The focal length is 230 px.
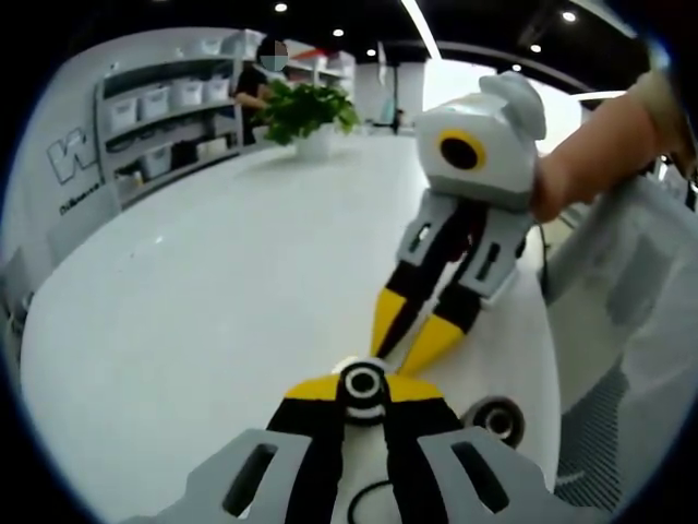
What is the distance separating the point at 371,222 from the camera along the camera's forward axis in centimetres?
32.5

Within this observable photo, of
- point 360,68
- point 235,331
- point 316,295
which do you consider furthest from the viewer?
point 360,68

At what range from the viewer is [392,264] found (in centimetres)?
24.3

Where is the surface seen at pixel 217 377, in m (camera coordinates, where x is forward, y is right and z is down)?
(0.134, -0.103, 0.080)

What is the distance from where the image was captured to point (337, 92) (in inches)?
23.72

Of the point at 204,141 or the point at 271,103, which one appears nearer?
the point at 271,103

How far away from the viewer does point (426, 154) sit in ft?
0.405

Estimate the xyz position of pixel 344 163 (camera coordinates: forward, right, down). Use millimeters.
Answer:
(671, -43, -327)

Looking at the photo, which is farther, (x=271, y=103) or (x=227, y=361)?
(x=271, y=103)

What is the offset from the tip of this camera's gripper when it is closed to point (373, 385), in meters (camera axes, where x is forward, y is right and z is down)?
(0.003, 0.005, 0.008)

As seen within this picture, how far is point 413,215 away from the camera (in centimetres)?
34.6

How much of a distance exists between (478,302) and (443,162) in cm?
8.4

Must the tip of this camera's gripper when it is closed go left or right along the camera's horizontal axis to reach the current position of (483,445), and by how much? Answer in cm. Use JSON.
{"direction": "right", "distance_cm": 3.5}

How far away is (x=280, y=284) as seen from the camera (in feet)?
0.713

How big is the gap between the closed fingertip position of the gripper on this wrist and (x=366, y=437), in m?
0.040

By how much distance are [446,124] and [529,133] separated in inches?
2.10

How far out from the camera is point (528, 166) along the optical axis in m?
0.093

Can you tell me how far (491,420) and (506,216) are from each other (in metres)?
0.123

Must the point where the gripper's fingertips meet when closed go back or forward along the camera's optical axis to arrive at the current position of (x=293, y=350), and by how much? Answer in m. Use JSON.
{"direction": "forward", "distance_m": 0.043}

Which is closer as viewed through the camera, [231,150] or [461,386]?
[461,386]

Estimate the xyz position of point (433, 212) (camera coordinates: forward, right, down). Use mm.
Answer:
(157, 54, -40)

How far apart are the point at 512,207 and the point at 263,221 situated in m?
0.330

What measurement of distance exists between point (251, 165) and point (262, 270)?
0.721 metres

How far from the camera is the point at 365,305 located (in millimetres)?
197

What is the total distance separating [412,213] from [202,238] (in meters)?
0.334

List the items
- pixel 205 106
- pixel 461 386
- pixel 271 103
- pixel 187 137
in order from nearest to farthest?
pixel 461 386 < pixel 271 103 < pixel 205 106 < pixel 187 137

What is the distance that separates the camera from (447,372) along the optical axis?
0.142m
